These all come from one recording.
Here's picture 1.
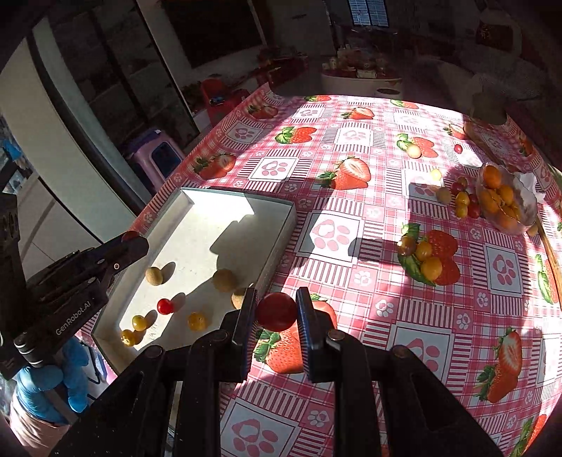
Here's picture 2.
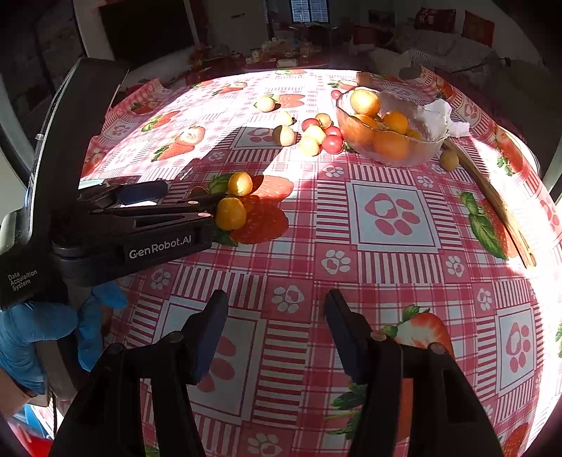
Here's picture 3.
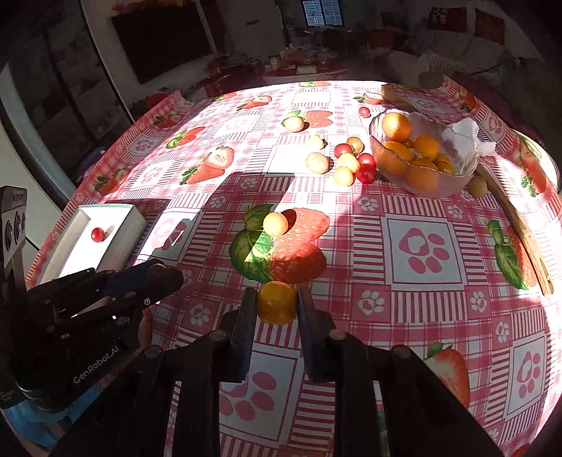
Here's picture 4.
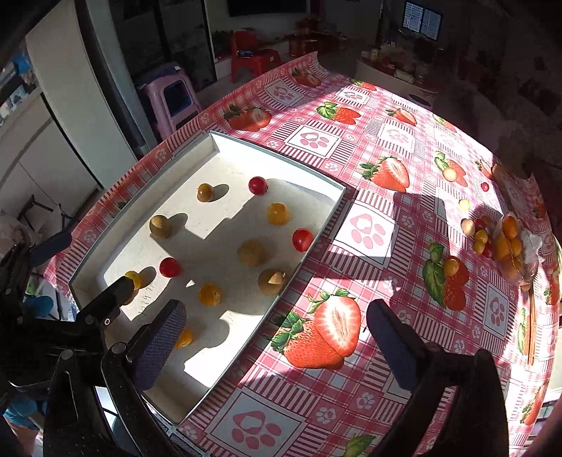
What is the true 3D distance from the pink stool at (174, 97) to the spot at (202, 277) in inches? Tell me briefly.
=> Roughly 53.2in in a straight line.
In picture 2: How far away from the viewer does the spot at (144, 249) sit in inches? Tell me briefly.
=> 3.3in, roughly.
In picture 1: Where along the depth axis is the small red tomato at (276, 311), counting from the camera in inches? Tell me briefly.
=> Looks like 4.2in.
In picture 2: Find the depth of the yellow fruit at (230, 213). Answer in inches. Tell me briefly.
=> Looks like 6.0in.
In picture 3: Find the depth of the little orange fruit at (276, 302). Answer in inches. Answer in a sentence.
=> I'd estimate 4.3in.
